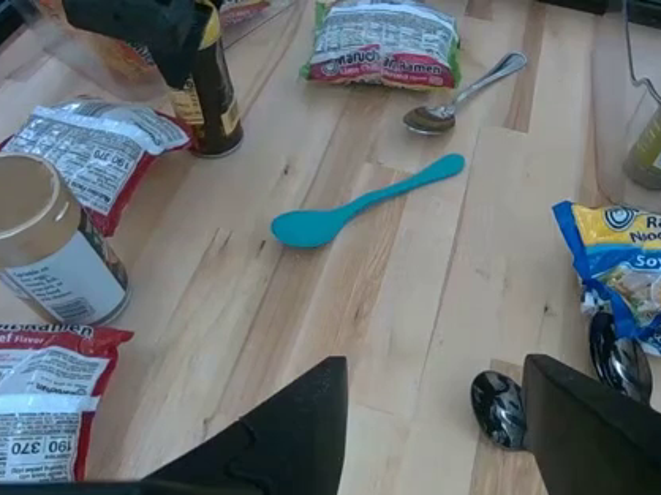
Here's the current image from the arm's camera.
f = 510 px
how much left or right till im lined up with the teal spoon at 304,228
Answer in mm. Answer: Best guess: 80 mm left.
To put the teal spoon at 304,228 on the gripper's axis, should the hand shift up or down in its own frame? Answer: It's down.
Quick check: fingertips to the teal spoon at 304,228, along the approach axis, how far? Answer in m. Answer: Roughly 0.279 m ahead of the tips.
